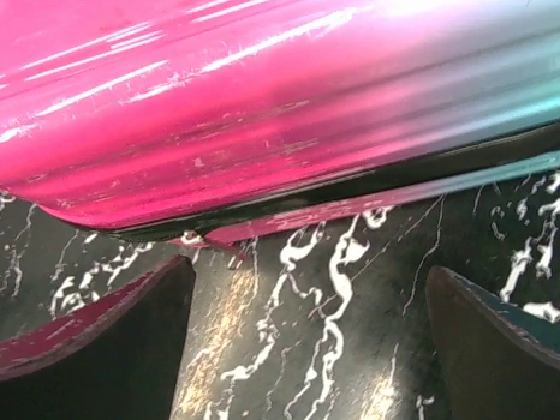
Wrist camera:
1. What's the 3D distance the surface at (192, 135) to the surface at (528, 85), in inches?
about 5.1 in
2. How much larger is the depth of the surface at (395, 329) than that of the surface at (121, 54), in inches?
about 7.0 in
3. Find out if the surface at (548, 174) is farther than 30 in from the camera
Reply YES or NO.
NO
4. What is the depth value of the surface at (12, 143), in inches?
about 6.8 in
